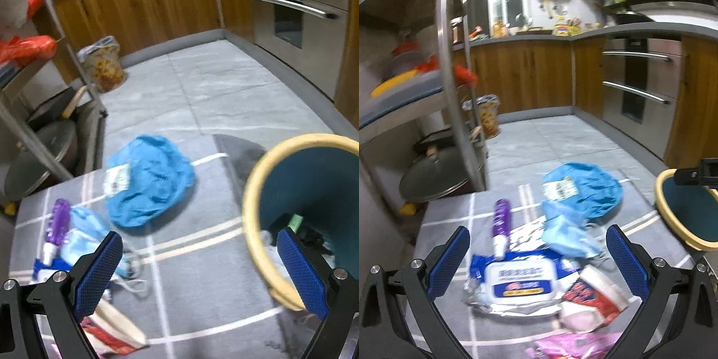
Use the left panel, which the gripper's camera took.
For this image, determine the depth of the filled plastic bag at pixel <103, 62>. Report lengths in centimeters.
97.4 centimeters.
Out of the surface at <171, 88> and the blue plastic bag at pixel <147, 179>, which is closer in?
That would be the blue plastic bag at pixel <147, 179>.
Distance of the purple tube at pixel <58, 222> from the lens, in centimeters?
The depth is 31.5 centimeters.
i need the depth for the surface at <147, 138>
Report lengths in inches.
The camera is 14.8 inches from the surface at <147, 138>.
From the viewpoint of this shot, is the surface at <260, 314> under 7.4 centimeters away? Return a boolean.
False
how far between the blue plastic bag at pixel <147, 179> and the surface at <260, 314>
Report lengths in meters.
Roughly 0.256 meters in a straight line.
